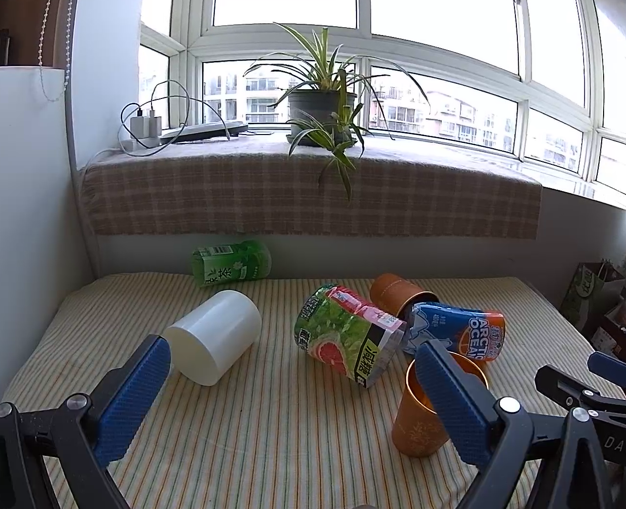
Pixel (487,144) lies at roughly 1.233 meters from the camera.
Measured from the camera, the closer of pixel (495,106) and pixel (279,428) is pixel (279,428).
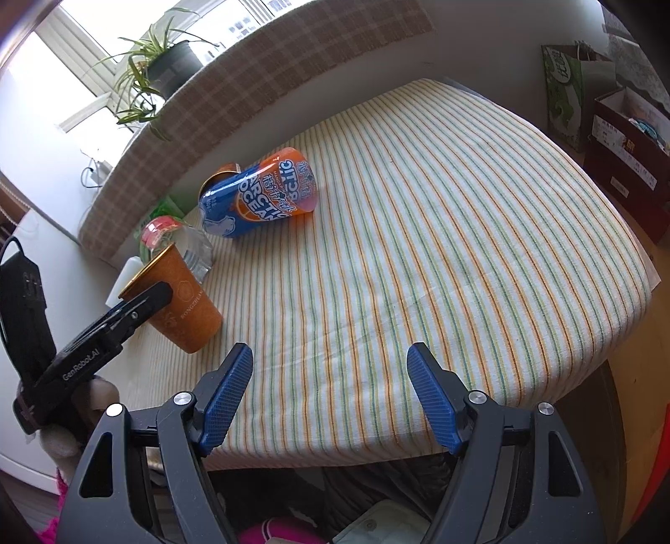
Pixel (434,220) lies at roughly 0.171 meters from the camera.
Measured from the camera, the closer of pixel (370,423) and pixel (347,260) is pixel (370,423).
